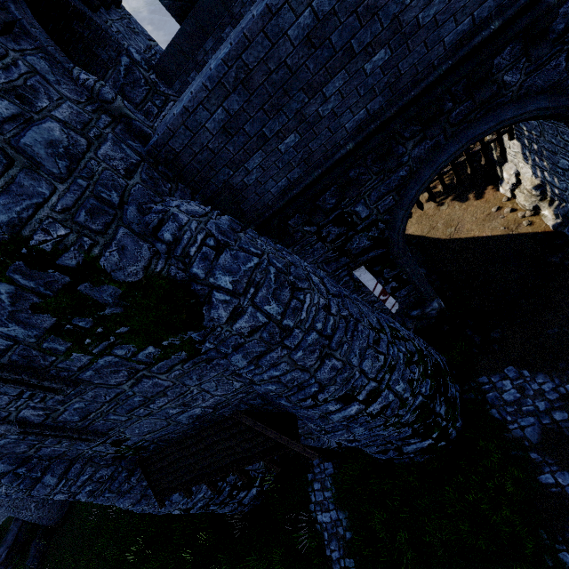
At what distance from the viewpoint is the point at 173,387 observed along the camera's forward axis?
5.95 metres

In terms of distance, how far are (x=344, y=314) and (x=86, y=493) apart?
9.84 m

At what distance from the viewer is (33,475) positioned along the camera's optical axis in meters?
7.90

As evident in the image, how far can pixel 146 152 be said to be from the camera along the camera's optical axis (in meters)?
5.18

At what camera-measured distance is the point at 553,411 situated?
8.04m

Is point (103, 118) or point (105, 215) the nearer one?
point (105, 215)

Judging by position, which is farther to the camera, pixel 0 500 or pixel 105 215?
pixel 0 500

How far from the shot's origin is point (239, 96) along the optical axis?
4.75m

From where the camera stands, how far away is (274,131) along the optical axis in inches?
205

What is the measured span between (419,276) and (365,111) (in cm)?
581

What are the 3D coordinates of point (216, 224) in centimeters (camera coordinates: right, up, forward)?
(-109, 96, 457)

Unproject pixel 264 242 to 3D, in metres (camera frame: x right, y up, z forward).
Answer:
(-0.37, 0.79, 5.33)

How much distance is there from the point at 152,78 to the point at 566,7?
8573mm

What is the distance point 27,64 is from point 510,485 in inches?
533

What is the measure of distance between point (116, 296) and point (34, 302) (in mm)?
1010

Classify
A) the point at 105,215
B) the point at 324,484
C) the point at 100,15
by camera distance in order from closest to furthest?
the point at 105,215
the point at 100,15
the point at 324,484

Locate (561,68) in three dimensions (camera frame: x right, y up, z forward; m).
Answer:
(5.41, 4.23, 5.55)

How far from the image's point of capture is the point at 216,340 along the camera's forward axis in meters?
4.82

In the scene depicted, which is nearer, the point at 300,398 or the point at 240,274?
the point at 240,274

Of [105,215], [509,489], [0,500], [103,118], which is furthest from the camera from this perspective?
[0,500]

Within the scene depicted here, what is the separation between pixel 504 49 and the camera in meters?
5.20

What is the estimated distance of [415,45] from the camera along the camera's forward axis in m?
4.58

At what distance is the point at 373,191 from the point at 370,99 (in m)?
2.28
